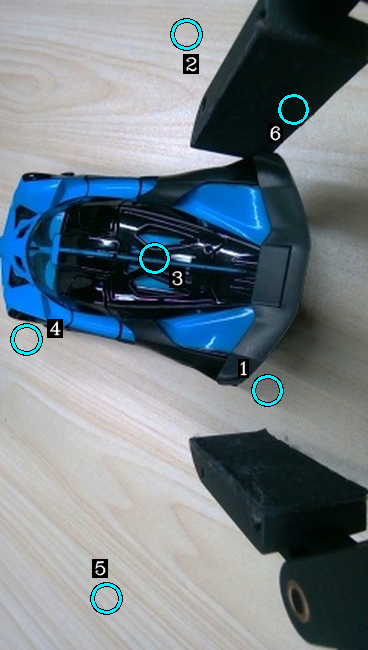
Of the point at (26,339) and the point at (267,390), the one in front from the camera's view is the point at (267,390).
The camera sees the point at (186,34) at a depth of 14 centimetres.
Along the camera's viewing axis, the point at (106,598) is 17 centimetres out.
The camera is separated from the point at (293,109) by 8 centimetres.
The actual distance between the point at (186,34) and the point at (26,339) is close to 16 centimetres.
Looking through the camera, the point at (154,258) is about 11 centimetres away.
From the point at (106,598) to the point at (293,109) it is 22 centimetres.
